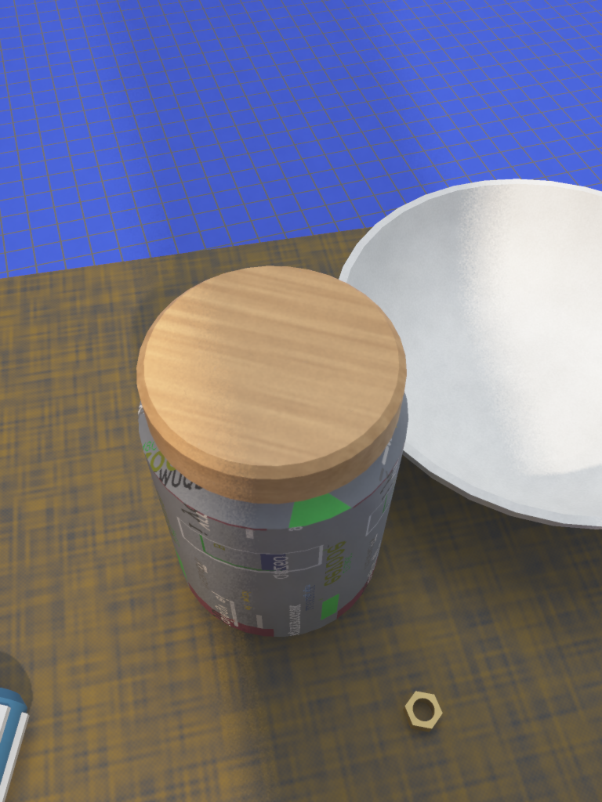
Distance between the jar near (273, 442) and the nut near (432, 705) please 11.3 cm
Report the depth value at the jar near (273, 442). 15.3 cm
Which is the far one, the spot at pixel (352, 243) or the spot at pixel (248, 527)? the spot at pixel (352, 243)
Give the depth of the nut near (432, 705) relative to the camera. 21.7 cm
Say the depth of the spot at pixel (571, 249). 30.1 cm
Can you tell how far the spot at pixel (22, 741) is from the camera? 21.4 cm
